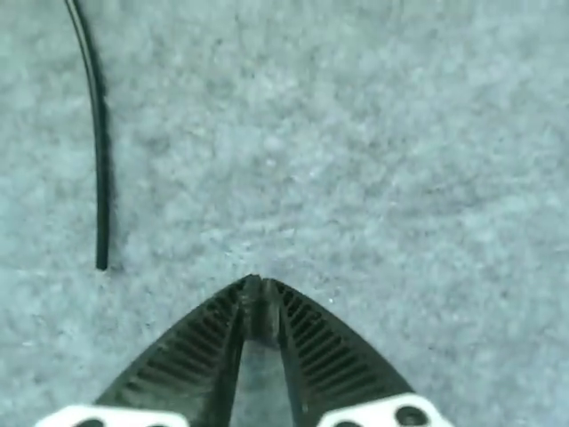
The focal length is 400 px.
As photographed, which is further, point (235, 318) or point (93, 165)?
point (93, 165)

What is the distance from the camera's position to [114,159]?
0.400 feet

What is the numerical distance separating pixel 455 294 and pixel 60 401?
0.127 metres

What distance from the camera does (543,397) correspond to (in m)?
0.119

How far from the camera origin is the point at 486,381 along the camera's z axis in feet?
0.391

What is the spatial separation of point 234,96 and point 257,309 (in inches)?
2.46

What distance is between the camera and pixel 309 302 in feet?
0.354

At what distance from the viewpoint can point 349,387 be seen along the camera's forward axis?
0.274 feet

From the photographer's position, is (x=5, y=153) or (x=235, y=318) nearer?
(x=235, y=318)

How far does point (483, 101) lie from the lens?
115mm

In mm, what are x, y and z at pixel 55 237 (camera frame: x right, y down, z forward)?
(-74, 7, 124)

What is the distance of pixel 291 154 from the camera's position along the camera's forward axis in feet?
0.390

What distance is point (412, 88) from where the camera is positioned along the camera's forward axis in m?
0.116

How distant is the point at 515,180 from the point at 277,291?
0.248 ft

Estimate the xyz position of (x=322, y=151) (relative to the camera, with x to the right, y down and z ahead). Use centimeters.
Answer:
(0.8, -1.8, 11.8)

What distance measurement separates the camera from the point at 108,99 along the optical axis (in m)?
0.121

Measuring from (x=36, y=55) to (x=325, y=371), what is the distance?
0.123 meters

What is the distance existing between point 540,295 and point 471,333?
22mm

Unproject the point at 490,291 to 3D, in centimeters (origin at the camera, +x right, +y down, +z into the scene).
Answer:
(5.7, 2.3, 11.8)

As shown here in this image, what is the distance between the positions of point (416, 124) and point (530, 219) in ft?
0.140
